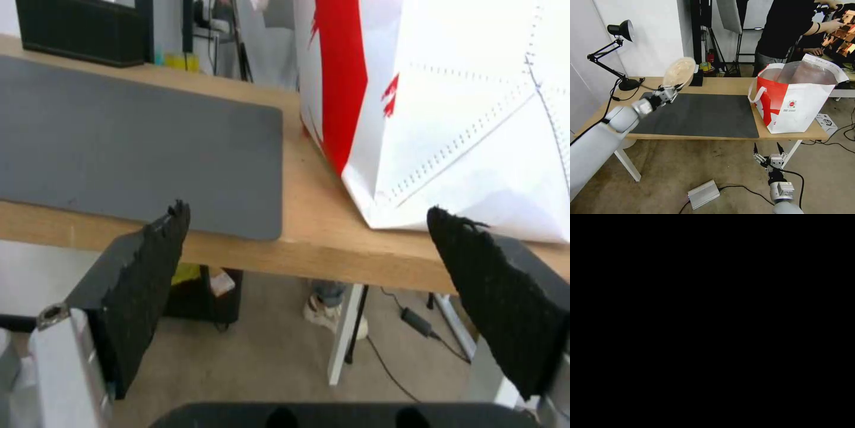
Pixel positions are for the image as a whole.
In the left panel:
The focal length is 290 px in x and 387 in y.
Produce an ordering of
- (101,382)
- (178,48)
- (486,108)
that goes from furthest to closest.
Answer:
(178,48)
(486,108)
(101,382)

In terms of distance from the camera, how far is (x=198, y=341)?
1.062 meters

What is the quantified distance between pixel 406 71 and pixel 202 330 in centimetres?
107.3

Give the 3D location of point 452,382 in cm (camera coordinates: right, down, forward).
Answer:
(67.2, 50.5, 116.0)

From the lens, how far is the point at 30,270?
3.245 ft

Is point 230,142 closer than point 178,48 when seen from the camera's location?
Yes

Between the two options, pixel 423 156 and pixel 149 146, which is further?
pixel 149 146

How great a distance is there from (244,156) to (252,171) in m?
0.035

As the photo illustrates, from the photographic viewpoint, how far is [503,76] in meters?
0.191

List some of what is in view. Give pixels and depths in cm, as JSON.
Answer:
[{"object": "bag", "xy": [452, 118], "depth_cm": 19.8}]

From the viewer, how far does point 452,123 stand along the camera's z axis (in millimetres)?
199

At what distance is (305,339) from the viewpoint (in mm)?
1172

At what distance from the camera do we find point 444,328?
138.1cm

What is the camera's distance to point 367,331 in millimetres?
1218

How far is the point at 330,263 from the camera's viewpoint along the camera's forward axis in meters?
0.192

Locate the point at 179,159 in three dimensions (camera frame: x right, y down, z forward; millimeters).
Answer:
(-99, -40, 269)

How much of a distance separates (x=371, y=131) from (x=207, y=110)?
11.34 inches

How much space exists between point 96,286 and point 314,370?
108.8cm
